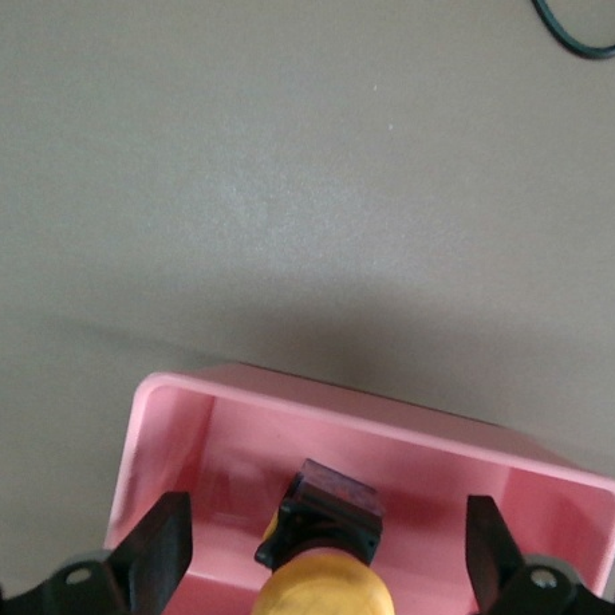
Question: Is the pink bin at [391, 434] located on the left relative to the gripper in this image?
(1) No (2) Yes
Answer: 1

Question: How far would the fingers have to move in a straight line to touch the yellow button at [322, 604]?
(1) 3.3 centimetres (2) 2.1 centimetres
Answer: 1

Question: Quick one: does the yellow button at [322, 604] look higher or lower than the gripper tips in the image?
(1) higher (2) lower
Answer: 2

